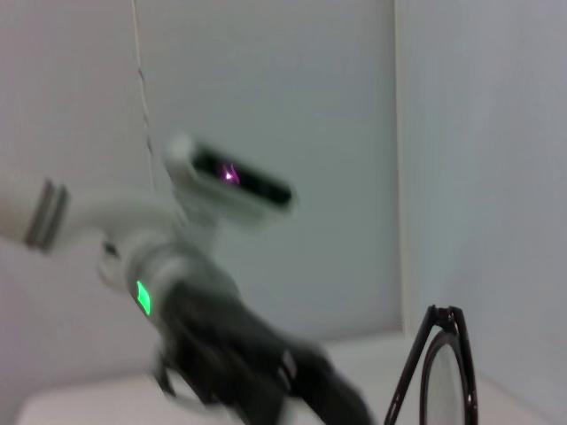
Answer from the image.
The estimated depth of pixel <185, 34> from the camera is 678 millimetres.
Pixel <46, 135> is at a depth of 652 millimetres.
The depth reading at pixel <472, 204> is 644 millimetres.
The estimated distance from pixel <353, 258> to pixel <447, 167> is 190 millimetres.
